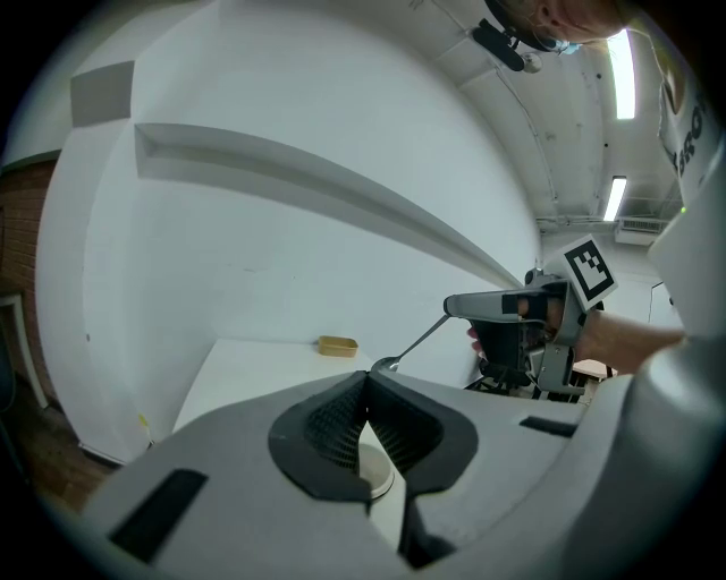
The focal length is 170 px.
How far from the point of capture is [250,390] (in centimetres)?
35.9

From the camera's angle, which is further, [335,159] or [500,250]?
[500,250]

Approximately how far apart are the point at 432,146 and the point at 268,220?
99.7cm

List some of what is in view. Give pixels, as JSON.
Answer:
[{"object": "cup", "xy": [376, 472]}, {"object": "spoon", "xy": [410, 347]}]

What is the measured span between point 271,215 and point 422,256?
2.856ft

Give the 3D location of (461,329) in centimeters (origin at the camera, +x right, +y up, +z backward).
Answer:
(88.3, -37.8, -142.4)

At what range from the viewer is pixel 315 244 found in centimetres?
71.8

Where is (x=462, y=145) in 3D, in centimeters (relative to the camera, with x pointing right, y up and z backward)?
(74.9, 109.5, -98.0)

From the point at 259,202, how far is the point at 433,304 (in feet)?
3.864

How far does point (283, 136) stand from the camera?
442 mm

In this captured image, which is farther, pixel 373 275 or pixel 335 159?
pixel 373 275

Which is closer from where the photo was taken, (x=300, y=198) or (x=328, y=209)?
(x=300, y=198)

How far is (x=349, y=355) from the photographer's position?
2.296 ft

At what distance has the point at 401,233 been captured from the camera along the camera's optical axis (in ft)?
3.102

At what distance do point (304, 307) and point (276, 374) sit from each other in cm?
31.8

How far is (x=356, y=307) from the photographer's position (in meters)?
0.854

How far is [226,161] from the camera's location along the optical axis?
1.568 ft

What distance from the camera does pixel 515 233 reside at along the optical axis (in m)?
1.695
